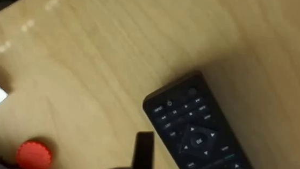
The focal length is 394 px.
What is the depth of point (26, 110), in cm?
34.7
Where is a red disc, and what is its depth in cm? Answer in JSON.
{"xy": [34, 157], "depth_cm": 35.5}
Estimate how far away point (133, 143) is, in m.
0.352
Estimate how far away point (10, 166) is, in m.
0.366
